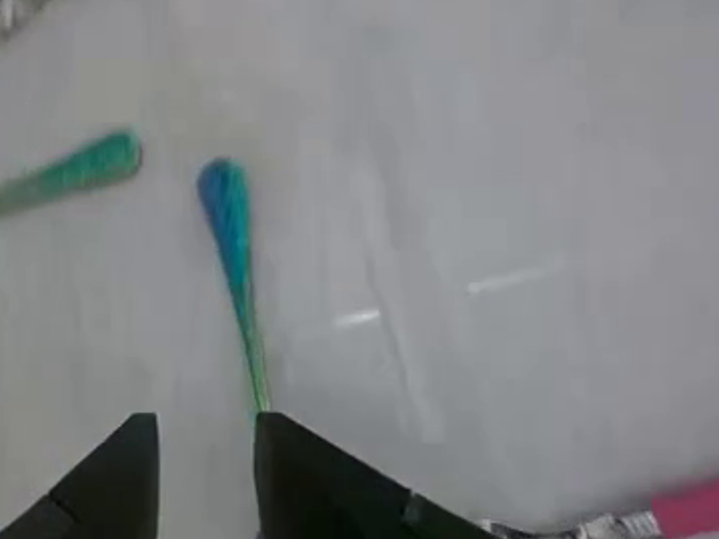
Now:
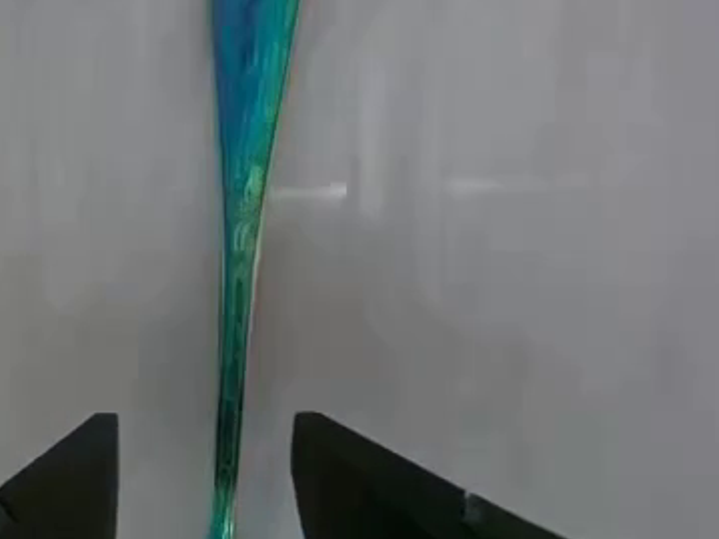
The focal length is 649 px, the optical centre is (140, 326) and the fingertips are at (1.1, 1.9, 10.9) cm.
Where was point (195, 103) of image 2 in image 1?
[202, 255]
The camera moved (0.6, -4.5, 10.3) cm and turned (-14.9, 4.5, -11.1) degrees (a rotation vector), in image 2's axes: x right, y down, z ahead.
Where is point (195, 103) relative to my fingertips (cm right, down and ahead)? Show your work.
In image 1: (202, 255)
Lens distortion: small, but the parallax is too slight for a reliable depth
Estimated depth: about 14.1 cm
Right of the camera = (x - centre x) * depth / focal length = (195 - 140) * 14.1 / 649 = 1.2 cm
Down from the camera = (y - centre y) * depth / focal length = (103 - 326) * 14.1 / 649 = -4.8 cm
From the fingertips = (right, down, depth) - fingertips = (1.2, -4.8, 14.1) - (1.1, 1.9, 10.9) = (0.1, -6.7, 3.2) cm
Between the fingers? no
